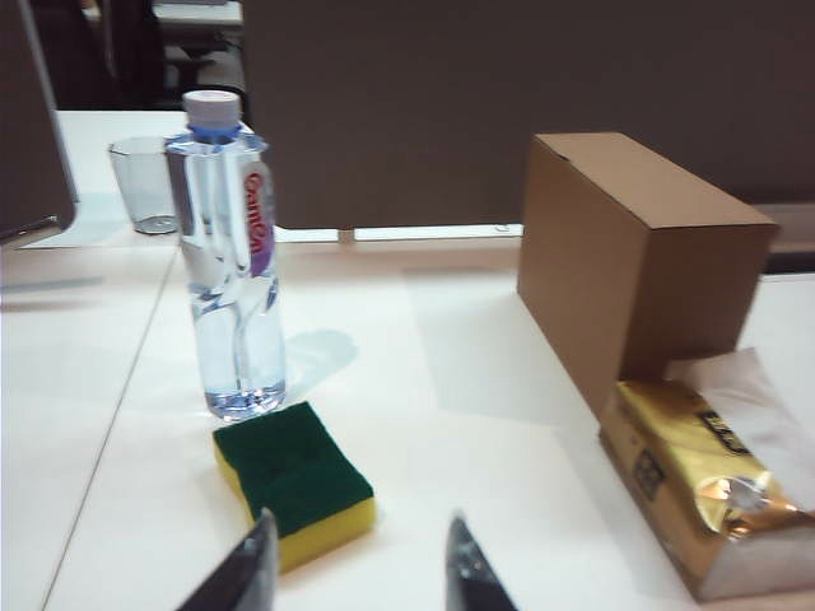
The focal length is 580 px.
So between the sponge and the brown cardboard box @ (643, 257), which one is the smaller item in reality?
sponge
in the image, relative to the brown cardboard box @ (643, 257), is the sponge left or right?
left
left or right: which way does the sponge go to reach the tissue pack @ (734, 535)?
right
To get to the tissue pack, what vertical direction in the photo does the brown cardboard box @ (643, 257) need to move in?
down
